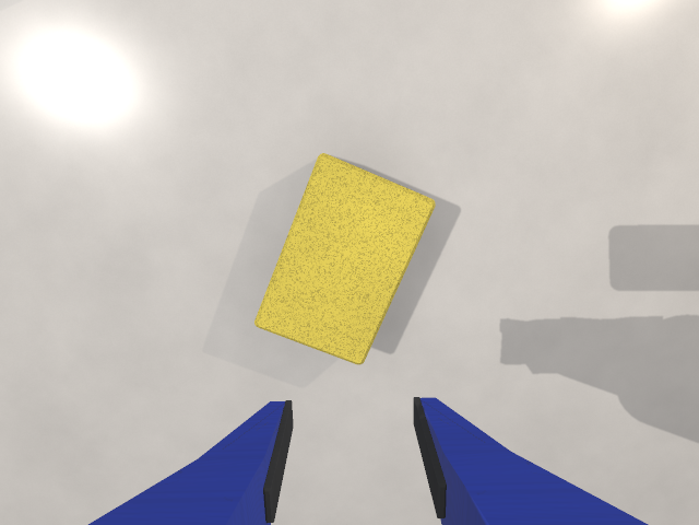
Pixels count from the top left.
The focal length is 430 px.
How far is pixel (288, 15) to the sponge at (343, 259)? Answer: 14 centimetres.
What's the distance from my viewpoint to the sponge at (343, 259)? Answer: 24 centimetres.
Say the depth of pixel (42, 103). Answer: 25 centimetres.
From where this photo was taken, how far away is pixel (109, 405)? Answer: 30 centimetres.
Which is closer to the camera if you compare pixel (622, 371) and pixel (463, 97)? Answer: Pixel (463, 97).
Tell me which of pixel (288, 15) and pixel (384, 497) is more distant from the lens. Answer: Pixel (384, 497).
